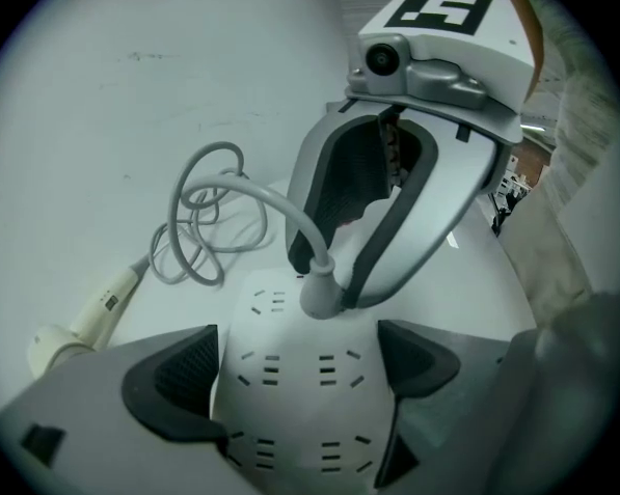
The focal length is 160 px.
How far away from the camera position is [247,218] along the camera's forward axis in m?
0.246

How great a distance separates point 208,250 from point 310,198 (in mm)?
161

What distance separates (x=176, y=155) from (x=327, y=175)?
0.280m

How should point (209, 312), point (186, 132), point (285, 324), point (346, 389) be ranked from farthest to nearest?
point (186, 132), point (209, 312), point (285, 324), point (346, 389)

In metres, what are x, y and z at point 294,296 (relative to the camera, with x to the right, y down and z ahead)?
(-0.009, 0.027, 0.085)

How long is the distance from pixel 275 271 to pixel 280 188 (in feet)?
0.952

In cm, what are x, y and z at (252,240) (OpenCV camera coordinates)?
(-7.5, -1.0, 19.8)

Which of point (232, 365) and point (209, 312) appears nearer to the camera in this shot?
point (232, 365)

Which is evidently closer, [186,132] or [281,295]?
[281,295]

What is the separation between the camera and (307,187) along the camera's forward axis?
0.090 meters

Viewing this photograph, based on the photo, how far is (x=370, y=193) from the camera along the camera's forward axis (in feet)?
0.377

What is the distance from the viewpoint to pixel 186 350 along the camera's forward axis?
1.67 inches

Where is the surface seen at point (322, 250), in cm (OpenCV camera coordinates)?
(0.6, 0.2, 8.0)

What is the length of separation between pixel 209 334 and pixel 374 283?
82 millimetres

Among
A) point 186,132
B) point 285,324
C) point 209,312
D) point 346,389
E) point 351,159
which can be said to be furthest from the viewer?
point 186,132

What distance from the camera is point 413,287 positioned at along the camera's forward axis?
0.129 meters

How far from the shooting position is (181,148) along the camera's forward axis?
19.5 centimetres

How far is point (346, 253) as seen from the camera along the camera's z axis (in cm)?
17.0

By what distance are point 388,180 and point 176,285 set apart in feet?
0.793

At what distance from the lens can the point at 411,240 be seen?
0.058m

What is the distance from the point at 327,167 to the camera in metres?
0.088

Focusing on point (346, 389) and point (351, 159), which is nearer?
point (346, 389)

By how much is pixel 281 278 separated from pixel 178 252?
0.074 meters
